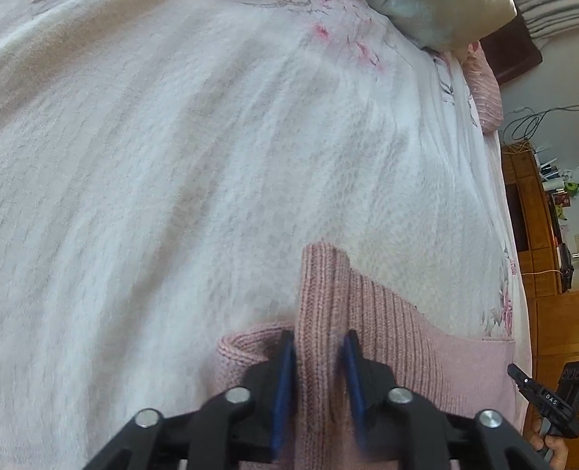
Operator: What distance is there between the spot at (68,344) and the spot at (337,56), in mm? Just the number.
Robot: 266
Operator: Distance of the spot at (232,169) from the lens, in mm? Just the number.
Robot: 139
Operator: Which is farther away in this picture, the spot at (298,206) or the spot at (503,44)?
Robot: spot at (503,44)
